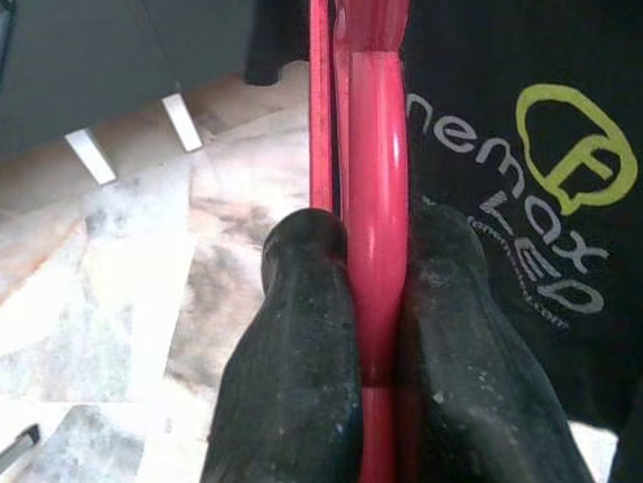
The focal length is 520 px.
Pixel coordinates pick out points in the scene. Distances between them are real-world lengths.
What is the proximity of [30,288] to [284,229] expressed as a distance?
1.01 m

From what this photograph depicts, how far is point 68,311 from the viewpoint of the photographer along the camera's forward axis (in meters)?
0.91

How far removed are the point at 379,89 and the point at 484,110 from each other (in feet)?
0.76

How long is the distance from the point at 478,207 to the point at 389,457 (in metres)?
0.29

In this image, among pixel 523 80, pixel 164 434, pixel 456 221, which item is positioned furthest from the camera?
pixel 164 434

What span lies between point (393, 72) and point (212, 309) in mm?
845

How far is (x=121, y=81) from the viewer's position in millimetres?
855

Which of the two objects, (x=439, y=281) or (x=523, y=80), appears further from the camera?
(x=523, y=80)

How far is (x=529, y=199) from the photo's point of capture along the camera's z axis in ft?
0.99

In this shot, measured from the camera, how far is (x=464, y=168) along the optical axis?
331mm

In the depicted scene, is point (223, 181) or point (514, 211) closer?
point (514, 211)

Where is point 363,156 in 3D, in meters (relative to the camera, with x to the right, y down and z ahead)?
(0.006, -0.012, 0.072)

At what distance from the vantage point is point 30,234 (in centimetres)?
101.6

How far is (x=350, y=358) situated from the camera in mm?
61

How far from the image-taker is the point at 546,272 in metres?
0.33

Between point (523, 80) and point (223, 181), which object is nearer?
point (523, 80)

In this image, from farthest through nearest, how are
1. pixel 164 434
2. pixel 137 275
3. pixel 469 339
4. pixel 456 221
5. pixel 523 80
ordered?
1. pixel 137 275
2. pixel 164 434
3. pixel 523 80
4. pixel 456 221
5. pixel 469 339

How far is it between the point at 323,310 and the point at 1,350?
38.98 inches

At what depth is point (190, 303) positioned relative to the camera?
35.19 inches

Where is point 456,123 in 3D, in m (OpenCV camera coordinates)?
(0.080, -0.071, 0.310)

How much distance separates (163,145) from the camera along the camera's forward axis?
111.5cm

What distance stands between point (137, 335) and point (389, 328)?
0.87 m

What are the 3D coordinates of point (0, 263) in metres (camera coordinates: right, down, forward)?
(-0.601, 0.041, 0.985)
